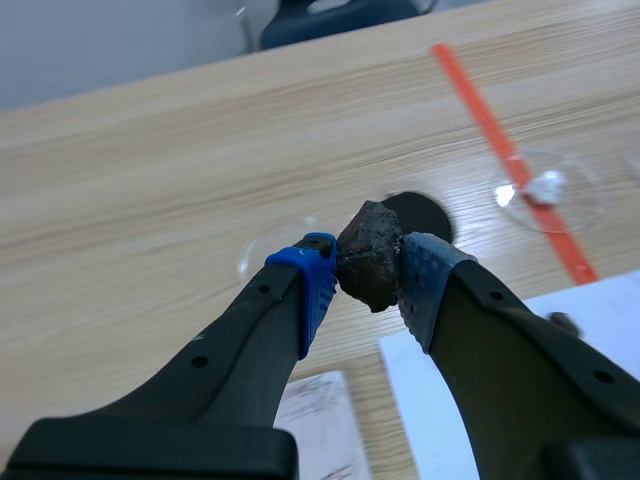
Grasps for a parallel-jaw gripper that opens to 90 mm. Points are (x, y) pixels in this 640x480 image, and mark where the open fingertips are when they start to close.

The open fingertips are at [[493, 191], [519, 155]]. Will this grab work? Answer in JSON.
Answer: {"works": false, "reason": "misses"}

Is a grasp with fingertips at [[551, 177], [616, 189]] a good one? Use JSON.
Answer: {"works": false, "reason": "finger_hits_object"}

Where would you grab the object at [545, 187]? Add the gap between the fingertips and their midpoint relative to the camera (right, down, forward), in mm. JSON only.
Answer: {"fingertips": [[512, 181], [569, 198]], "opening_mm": 48, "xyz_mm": [191, -51, 345]}

